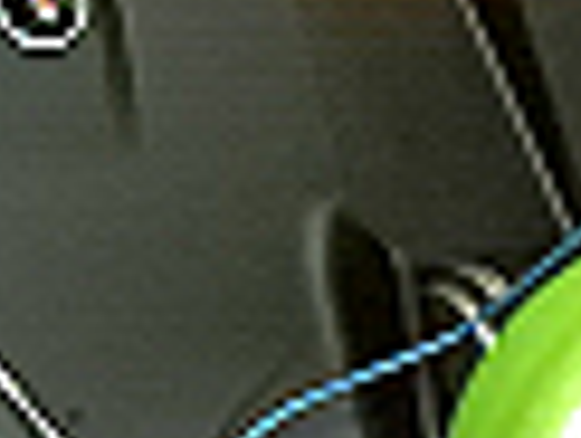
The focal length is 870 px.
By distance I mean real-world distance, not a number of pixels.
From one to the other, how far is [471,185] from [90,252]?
0.283m

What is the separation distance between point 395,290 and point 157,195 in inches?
5.97

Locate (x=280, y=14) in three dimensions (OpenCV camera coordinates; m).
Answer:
(-0.006, -0.137, 0.572)

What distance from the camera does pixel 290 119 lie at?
54.5 centimetres

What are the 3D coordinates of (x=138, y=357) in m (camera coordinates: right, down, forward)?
(-0.080, 0.072, 0.454)

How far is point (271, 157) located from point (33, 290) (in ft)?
0.541

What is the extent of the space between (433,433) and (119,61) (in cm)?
28.2

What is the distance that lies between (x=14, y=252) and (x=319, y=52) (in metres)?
0.264

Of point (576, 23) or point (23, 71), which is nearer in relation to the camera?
point (23, 71)

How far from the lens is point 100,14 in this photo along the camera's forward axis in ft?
1.718

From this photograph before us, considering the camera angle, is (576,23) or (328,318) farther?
(576,23)

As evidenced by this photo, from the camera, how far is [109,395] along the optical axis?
0.438 metres

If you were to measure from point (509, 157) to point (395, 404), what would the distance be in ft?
0.792

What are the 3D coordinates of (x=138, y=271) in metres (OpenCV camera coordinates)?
(-0.084, 0.029, 0.479)

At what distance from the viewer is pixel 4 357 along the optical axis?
1.369 feet

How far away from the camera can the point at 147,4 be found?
1.763ft

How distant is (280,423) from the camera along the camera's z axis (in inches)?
18.40

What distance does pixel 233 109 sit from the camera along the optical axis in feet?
1.748

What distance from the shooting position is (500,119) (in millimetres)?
659

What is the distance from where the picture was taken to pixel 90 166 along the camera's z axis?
49.1 centimetres
